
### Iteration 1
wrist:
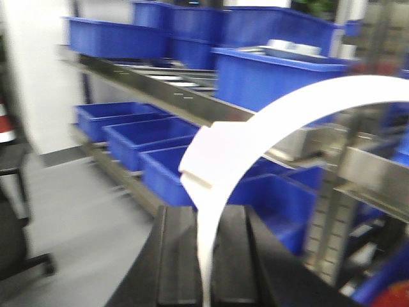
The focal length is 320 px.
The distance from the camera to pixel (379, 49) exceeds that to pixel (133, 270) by 64.1 cm.
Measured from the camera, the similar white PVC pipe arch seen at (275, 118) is 9.8 cm away.
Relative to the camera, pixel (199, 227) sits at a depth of 9.4 cm.

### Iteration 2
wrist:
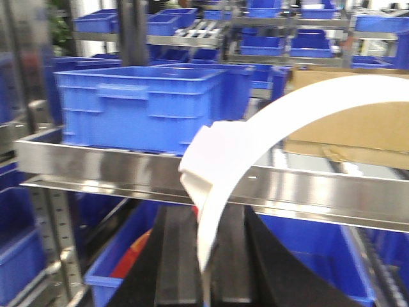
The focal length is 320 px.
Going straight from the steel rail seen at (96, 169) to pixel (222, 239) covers 61.6 cm.
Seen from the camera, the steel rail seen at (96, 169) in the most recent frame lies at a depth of 66.1 cm.
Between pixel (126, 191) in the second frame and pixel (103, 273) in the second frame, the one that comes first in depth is pixel (126, 191) in the second frame.

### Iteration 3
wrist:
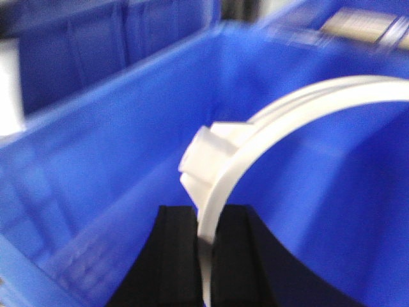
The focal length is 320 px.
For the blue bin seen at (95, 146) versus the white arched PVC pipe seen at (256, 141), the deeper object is the blue bin.
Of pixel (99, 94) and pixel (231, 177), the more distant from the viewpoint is pixel (99, 94).

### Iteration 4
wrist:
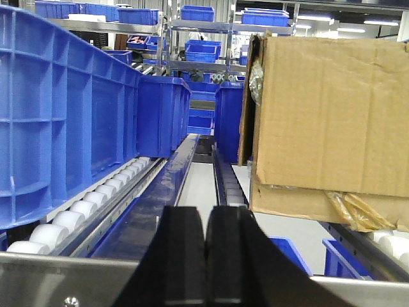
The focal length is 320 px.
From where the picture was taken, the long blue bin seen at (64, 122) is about 29.4 cm away.
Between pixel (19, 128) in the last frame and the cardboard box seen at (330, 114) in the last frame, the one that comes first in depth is pixel (19, 128) in the last frame.
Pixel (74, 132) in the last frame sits 33.0 cm from the camera.
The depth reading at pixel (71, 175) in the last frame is 32.6 cm.
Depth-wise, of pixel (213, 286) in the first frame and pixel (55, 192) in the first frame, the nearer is pixel (213, 286) in the first frame.
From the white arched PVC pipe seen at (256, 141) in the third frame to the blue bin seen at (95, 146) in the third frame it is 26.3 cm.
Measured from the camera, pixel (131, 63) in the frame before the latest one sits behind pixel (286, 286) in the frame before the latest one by 55.0 cm.
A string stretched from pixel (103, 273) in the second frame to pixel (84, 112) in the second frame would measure 41.8 cm.
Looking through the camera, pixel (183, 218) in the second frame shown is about 9.7 cm away.
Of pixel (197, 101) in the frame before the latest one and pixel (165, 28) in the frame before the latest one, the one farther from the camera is pixel (165, 28) in the frame before the latest one.
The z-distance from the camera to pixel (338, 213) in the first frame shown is 84.2 cm.
